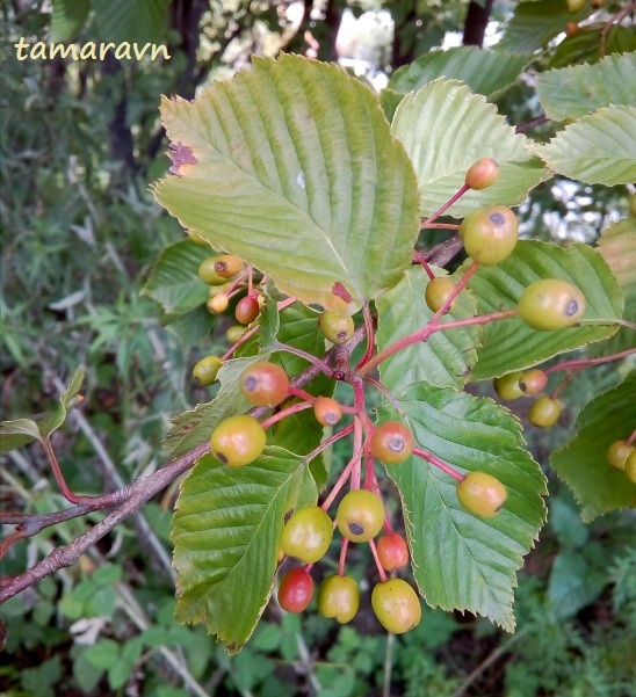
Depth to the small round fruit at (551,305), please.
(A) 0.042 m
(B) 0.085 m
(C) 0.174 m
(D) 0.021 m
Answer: C
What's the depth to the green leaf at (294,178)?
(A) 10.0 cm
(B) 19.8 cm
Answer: B
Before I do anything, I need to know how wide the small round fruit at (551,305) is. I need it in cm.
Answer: 1.0 cm
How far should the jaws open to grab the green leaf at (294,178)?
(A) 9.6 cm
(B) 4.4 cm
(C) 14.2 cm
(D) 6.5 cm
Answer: B
